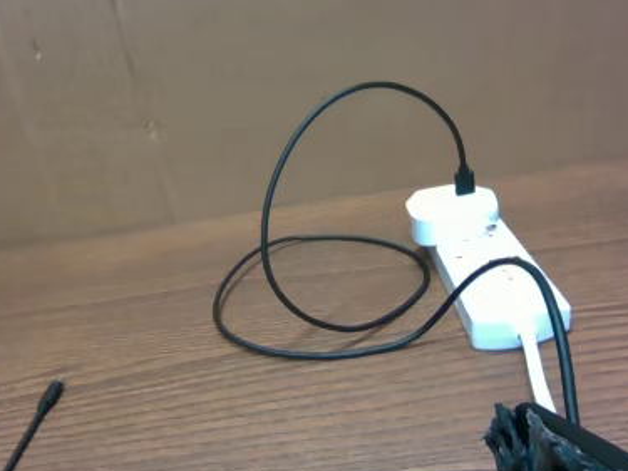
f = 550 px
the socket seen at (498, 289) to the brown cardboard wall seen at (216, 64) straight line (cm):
36
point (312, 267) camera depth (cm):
51
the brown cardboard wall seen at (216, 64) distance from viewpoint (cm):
57
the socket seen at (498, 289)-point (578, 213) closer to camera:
socket seen at (498, 289)
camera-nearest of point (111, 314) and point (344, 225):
point (111, 314)
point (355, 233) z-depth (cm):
55
